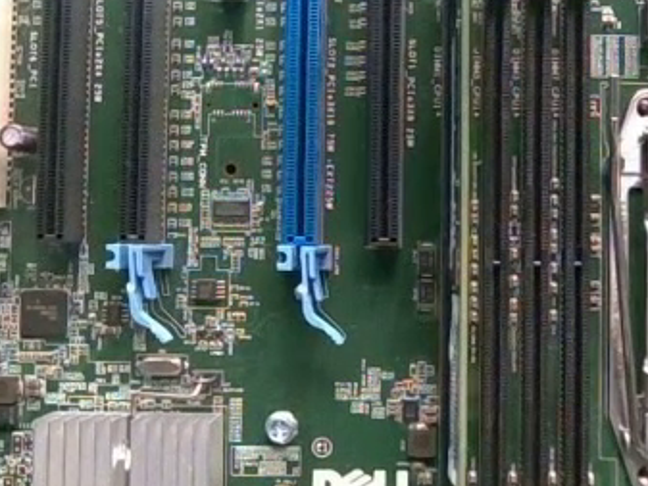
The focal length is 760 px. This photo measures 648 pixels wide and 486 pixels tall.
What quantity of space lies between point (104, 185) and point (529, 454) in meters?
0.129

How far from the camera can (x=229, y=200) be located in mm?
201

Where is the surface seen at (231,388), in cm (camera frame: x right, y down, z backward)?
(-2.3, 3.7, -20.0)

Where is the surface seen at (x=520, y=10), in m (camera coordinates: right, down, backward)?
(0.050, -0.060, -0.189)

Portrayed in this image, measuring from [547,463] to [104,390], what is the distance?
114 mm

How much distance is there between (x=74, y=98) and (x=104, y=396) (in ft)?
0.251

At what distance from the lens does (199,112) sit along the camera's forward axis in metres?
0.203

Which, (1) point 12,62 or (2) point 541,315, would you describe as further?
(1) point 12,62

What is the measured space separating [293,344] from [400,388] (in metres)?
0.030

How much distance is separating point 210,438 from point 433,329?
0.203 ft

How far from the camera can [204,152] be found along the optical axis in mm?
202

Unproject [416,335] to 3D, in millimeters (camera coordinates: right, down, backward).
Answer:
(24, 24, -194)

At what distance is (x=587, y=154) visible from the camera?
0.187 metres

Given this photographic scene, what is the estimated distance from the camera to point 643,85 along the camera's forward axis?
0.613ft

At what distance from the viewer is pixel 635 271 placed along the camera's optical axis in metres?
0.184

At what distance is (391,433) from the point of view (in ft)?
0.637

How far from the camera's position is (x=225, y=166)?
20.1cm

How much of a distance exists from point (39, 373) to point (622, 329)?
0.150m

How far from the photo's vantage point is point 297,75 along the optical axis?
0.192 metres
